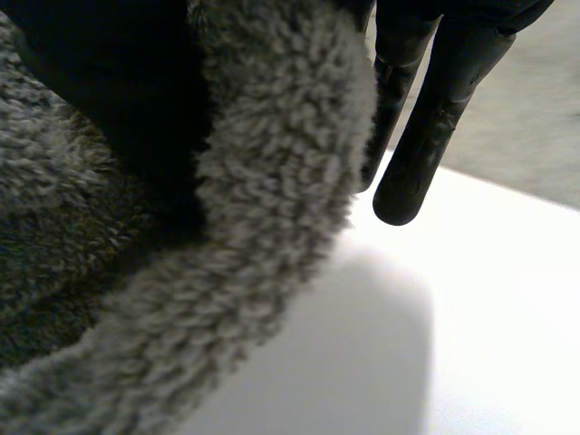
Estimate how far from the lens the point at (575, 102) is. 41.9 cm
If I'm looking through this camera, how far away is the point at (497, 169)? 47.5 cm
What is the distance between the camera and the point at (536, 164)? 45.4 cm
Along the viewing direction, how far away is the point at (497, 120)? 45.7 cm
